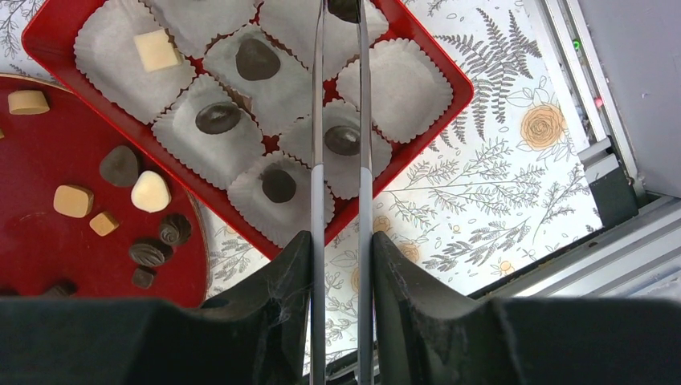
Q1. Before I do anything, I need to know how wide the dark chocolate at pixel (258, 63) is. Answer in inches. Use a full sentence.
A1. In reality, the dark chocolate at pixel (258, 63) is 1.3in wide.

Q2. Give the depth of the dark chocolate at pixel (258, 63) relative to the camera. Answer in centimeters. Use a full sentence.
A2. From the lens, the dark chocolate at pixel (258, 63) is about 27.5cm away.

